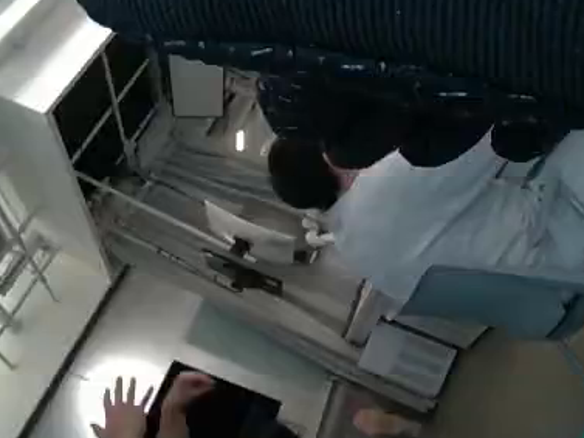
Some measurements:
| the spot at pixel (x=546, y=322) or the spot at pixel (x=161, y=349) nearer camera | The spot at pixel (x=546, y=322). |
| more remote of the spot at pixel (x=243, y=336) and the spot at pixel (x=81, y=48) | The spot at pixel (x=243, y=336). |
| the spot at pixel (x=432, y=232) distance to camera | 1.3 m. |
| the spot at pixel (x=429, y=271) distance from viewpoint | 1.3 m. |
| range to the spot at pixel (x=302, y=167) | 1.4 m. |
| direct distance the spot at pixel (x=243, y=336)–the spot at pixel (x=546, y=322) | 3.3 m. |
